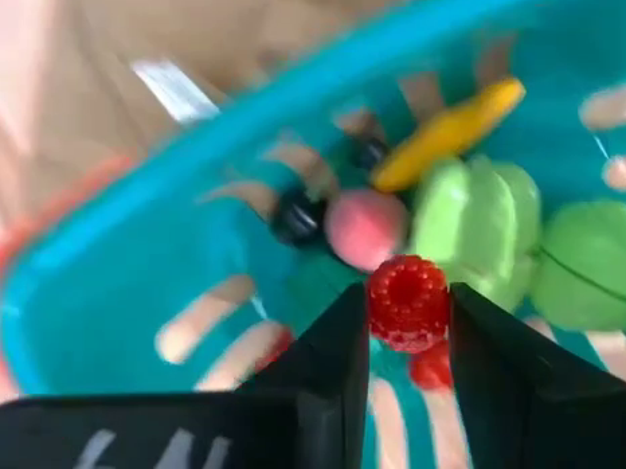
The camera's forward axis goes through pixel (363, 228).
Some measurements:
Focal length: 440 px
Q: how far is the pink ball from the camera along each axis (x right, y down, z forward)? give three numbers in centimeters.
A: (-0.1, -0.5, 15.9)
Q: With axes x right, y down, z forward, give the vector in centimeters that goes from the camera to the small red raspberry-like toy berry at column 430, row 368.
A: (2.4, 5.5, 17.1)
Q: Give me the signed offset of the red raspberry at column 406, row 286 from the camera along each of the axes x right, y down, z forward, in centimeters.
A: (0.9, 1.4, 10.5)
